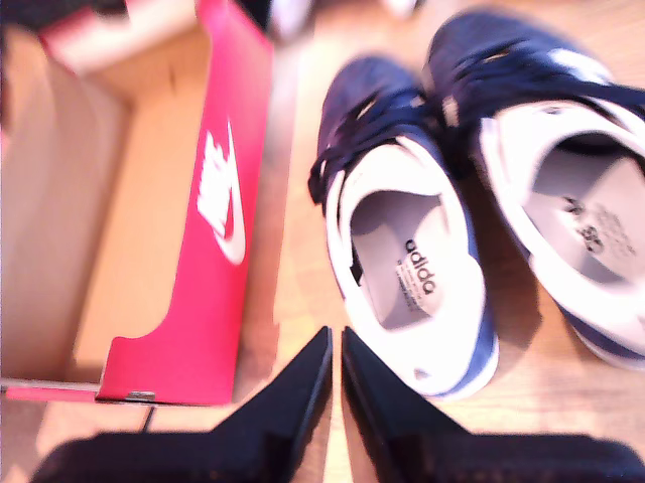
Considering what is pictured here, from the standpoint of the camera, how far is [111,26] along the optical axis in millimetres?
427

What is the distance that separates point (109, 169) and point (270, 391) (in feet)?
1.624

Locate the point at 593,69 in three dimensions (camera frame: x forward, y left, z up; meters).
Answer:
(0.247, -0.142, 0.093)

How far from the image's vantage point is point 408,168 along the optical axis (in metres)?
0.242

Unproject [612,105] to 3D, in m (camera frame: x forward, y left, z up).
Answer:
(0.208, -0.128, 0.062)

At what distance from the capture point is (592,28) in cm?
33.1

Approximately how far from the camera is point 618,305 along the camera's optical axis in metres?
0.186

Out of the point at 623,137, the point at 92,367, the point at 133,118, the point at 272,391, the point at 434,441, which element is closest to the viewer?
the point at 434,441

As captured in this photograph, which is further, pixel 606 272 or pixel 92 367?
pixel 92 367

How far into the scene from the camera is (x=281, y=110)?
1.479ft

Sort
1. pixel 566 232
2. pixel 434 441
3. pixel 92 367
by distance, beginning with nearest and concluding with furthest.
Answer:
1. pixel 434 441
2. pixel 566 232
3. pixel 92 367

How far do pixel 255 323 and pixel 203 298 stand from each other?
59 mm

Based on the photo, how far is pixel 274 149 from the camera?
43.3 centimetres

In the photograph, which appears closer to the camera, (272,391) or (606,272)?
(272,391)

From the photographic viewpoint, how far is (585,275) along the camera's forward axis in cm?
24.9

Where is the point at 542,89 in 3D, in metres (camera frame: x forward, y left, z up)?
(0.226, -0.105, 0.075)

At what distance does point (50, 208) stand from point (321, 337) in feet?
1.401

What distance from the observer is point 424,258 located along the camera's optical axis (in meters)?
0.292

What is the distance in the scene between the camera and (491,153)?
231 millimetres

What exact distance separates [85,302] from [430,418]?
463 millimetres

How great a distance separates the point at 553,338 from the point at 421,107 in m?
0.158

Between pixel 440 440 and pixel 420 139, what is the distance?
0.703ft

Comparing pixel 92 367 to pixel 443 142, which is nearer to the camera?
pixel 443 142
